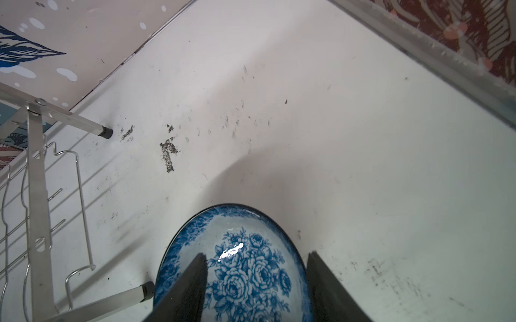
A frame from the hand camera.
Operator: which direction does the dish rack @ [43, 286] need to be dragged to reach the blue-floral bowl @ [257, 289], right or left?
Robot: right
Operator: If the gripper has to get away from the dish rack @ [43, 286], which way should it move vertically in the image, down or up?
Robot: up
